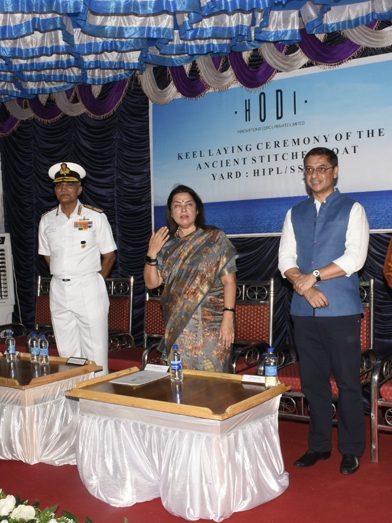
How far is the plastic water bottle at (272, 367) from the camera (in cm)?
288.1
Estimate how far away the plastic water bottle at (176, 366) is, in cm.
301.4
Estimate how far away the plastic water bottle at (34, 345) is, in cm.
394.1
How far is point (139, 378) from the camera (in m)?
3.134
